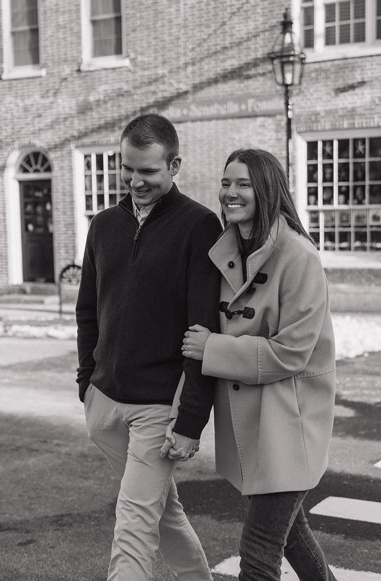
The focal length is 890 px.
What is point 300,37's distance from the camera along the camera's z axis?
1645cm

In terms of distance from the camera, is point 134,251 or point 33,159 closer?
point 134,251

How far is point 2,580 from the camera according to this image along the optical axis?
4.48m

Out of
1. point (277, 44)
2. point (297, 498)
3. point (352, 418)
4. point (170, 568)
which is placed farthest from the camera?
point (277, 44)

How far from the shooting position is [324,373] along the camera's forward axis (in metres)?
3.22

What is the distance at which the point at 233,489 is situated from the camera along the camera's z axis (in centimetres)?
598

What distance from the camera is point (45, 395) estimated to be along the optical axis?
30.7 feet

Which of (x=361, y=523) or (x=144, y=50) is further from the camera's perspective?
(x=144, y=50)

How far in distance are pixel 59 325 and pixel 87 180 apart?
17.0ft

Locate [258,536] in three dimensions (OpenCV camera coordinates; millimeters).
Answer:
(236, 849, 3059)

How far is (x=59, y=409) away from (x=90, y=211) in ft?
35.9

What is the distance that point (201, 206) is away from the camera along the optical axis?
3390 mm

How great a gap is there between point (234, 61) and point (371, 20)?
2.67 metres

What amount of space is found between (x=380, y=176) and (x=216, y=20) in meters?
4.39

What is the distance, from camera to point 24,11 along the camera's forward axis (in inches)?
783

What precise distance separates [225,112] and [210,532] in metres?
12.9

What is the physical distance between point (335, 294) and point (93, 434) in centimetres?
1286

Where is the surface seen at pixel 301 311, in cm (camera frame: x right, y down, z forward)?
(39, 7, 309)

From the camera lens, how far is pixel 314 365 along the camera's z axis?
10.5ft

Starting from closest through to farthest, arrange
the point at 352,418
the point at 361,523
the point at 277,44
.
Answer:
the point at 361,523 → the point at 352,418 → the point at 277,44

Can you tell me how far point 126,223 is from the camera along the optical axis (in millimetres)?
3510

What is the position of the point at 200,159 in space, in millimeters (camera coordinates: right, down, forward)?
(189, -2559, 17554)

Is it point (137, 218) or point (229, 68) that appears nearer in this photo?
point (137, 218)
